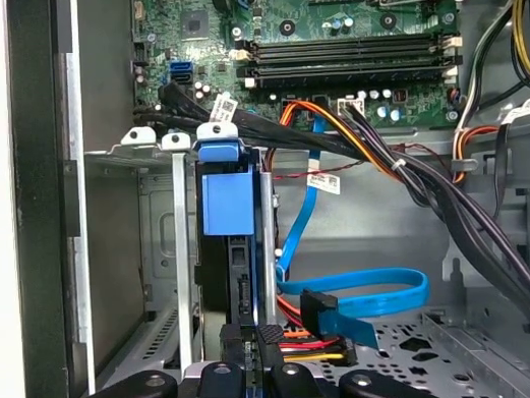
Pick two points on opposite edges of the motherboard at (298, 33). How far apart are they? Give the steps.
True size ≈ 24.1 cm
Opposite edges: (133, 33), (457, 33)
Apparent size = 457 - 133 = 324 px
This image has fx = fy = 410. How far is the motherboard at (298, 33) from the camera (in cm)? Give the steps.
Depth = focal length · true size / apparent size = 410 · 24.1 / 324 = 30.5 cm
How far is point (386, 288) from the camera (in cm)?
32.1
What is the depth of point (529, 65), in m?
0.266
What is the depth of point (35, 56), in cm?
16.2
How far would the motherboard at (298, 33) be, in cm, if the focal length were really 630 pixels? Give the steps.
Depth = focal length · true size / apparent size = 630 · 24.1 / 324 = 46.9 cm
